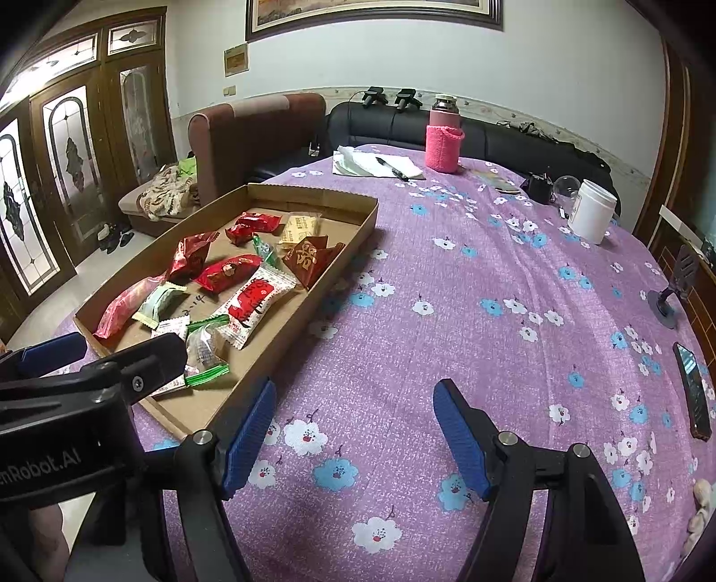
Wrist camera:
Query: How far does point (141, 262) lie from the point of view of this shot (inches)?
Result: Point (141, 262) has a depth from the camera of 9.1 in.
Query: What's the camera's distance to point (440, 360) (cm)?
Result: The distance between the lens and point (440, 360) is 19.7 cm.
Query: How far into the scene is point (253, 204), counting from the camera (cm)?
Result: The estimated depth of point (253, 204) from the camera is 37.0 cm.
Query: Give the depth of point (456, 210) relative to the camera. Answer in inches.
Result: Point (456, 210) has a depth from the camera of 14.6 in.
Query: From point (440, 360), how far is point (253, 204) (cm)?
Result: Taking depth into account, point (440, 360) and point (253, 204) are 33.7 cm apart.
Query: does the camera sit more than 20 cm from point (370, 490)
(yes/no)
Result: no
